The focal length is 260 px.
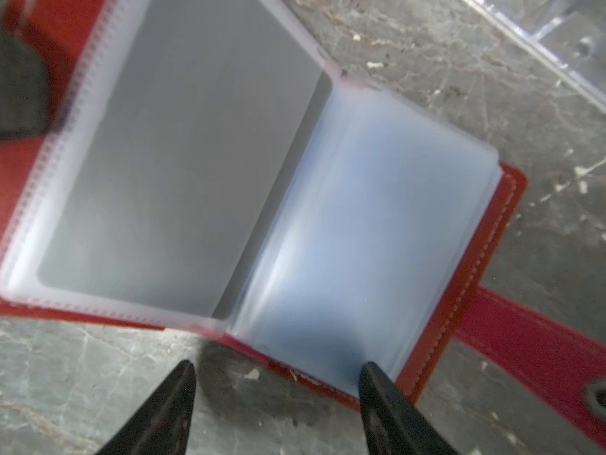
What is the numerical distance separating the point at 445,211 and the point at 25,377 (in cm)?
17.4

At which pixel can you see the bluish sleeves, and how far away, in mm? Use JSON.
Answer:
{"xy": [363, 236], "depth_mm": 94}

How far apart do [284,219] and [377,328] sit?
2.00 inches

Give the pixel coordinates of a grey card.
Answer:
[181,177]

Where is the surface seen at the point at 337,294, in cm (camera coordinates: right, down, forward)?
(1.2, 2.3, 9.4)

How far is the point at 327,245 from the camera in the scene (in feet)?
0.306

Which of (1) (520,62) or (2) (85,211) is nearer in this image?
(2) (85,211)

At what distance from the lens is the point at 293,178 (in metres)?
0.090

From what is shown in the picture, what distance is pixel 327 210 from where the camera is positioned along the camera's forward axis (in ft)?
0.303

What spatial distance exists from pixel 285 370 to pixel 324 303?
0.106 ft

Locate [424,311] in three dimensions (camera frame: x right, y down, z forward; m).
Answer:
(0.044, 0.029, 0.100)

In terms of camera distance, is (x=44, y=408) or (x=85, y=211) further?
(x=44, y=408)

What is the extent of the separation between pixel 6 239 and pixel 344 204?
0.296 feet

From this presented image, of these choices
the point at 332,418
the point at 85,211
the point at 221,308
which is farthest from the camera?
the point at 332,418

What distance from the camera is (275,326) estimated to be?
0.092 meters

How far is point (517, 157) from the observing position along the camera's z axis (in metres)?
0.110

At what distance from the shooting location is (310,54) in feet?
0.271

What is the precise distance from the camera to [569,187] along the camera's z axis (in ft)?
0.372

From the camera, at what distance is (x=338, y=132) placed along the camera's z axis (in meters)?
0.092
